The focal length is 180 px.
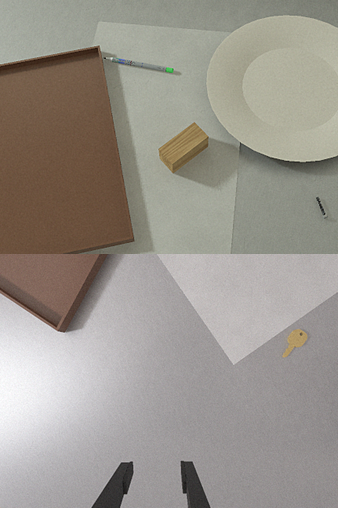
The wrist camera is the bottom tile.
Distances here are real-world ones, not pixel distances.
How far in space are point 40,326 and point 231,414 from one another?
288mm

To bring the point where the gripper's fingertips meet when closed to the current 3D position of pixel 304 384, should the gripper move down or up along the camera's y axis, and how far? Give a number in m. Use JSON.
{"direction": "up", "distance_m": 0.054}

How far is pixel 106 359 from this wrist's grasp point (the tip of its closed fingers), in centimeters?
16.9

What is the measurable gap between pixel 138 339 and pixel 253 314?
15.1 cm

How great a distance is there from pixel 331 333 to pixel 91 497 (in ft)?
1.340

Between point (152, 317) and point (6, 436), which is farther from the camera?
point (6, 436)

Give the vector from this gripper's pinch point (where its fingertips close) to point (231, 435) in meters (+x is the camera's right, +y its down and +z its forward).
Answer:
(0.097, 0.018, 0.130)

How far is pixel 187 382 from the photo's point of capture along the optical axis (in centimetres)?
24.1

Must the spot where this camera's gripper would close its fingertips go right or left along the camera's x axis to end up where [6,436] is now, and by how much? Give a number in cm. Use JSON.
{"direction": "left", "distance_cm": 23.5}

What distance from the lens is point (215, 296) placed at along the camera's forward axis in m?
0.223

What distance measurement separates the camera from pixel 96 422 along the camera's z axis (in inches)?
10.04

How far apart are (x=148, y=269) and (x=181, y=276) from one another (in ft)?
0.140

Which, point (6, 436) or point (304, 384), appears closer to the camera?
point (304, 384)

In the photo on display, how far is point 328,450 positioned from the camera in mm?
246

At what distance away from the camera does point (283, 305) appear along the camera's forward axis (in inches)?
8.71

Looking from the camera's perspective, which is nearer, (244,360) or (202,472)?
(244,360)

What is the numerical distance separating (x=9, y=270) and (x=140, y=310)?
0.576 feet

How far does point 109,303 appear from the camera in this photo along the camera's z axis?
0.756 feet

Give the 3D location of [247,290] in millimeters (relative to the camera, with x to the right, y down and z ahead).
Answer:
(98, -113, 221)

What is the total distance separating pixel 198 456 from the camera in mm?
256

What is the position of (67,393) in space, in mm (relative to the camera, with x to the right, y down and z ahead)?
(-145, 17, 251)

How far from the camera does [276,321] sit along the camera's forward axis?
224 millimetres

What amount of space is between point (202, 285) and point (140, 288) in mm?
79

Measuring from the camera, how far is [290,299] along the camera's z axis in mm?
220

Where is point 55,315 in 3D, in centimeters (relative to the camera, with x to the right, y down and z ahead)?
(-15.0, -8.6, 23.2)
